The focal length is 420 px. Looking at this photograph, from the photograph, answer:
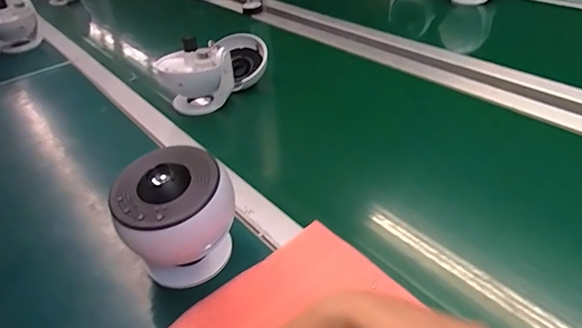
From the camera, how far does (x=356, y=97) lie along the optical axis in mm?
1210

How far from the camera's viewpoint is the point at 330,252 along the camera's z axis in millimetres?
432

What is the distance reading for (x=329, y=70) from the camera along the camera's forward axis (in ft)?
3.777

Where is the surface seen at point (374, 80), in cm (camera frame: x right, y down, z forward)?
(22.7, -22.7, 116.0)

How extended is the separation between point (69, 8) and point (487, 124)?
130.7 centimetres

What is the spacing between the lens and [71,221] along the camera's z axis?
50.4cm

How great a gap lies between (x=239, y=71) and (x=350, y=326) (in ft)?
2.031

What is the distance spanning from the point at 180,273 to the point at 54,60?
720 mm

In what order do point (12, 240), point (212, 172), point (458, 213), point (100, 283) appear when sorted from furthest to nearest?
point (458, 213), point (12, 240), point (100, 283), point (212, 172)

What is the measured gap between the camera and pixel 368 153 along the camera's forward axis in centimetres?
132.1

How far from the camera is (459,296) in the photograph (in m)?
0.398

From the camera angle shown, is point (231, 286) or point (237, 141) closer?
point (231, 286)

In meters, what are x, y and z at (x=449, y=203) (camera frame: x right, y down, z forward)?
(0.507, 0.125, 1.358)

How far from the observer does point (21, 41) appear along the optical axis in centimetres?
100.9

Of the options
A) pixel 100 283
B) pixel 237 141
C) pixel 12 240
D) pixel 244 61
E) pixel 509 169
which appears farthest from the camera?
pixel 509 169

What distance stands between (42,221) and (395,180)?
3.527 feet

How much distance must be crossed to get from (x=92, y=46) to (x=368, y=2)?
117.4 cm

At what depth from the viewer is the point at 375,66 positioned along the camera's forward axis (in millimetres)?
1131

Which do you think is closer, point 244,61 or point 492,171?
point 244,61

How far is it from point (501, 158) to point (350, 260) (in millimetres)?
964

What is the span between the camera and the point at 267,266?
0.421m

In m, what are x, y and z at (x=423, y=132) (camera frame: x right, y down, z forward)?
(0.398, -0.093, 1.282)

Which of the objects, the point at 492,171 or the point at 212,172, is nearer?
the point at 212,172
